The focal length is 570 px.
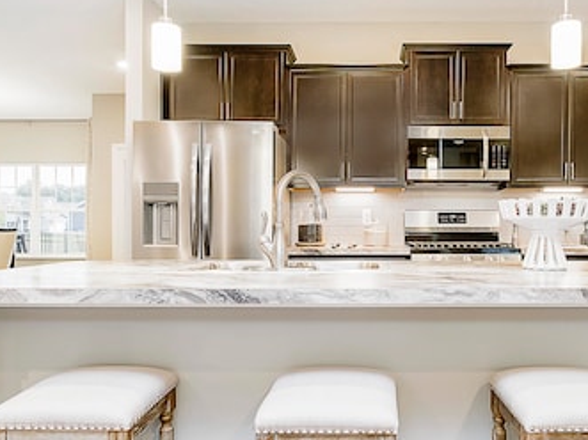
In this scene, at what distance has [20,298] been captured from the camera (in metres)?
1.53

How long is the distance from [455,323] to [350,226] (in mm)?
2852

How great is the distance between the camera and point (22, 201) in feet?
32.0

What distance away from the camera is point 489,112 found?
412 cm

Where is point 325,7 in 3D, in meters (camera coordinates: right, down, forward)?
(0.25, -1.61, 4.32)

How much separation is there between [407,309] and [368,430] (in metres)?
0.51

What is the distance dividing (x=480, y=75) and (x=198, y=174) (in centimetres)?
217

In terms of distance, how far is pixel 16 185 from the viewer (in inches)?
385

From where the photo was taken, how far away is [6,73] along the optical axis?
22.3ft

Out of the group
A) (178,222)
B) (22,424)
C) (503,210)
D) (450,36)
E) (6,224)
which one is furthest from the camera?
(6,224)

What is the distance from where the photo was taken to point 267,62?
426 centimetres

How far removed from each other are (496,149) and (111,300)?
10.9 ft

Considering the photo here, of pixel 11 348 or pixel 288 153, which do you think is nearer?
pixel 11 348

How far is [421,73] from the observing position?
4.18 meters

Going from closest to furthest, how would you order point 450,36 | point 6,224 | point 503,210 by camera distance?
1. point 503,210
2. point 450,36
3. point 6,224

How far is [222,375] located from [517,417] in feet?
3.00

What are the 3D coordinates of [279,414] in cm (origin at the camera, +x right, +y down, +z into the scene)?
(-3, 48, 142)

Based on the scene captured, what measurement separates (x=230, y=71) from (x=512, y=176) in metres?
2.26

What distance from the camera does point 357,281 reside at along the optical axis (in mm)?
1617

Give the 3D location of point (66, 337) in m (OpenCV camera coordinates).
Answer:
(-0.72, 0.38, 1.92)

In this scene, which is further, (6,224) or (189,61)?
(6,224)

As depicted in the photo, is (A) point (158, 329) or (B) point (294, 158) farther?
(B) point (294, 158)

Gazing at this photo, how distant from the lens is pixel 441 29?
14.9 ft
